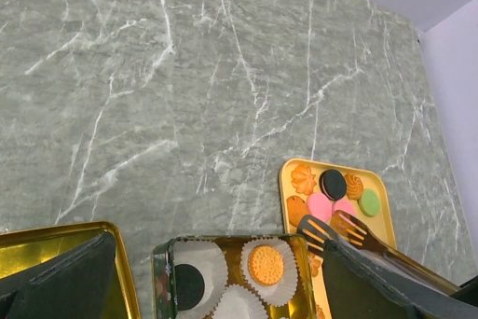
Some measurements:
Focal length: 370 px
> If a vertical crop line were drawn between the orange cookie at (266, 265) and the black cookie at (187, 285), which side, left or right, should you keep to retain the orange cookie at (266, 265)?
right
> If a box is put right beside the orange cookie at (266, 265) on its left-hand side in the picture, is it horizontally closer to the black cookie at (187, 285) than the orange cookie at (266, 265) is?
yes
